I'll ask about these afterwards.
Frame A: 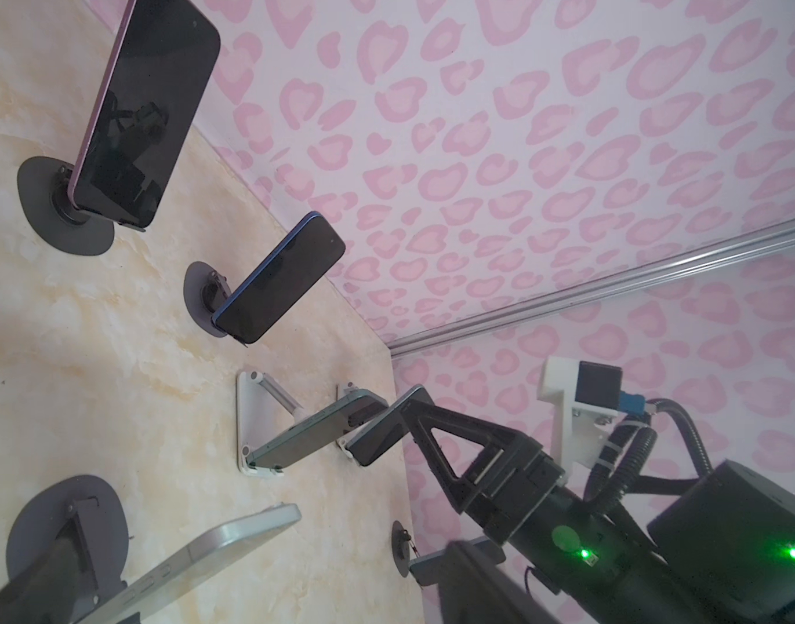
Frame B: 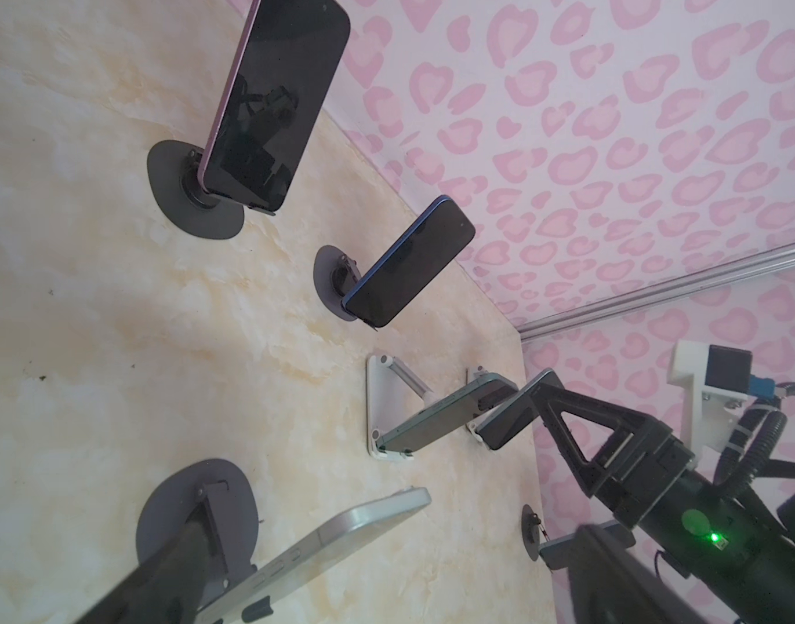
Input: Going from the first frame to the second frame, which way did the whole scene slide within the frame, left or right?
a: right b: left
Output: a
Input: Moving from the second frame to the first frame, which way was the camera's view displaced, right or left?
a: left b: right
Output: b
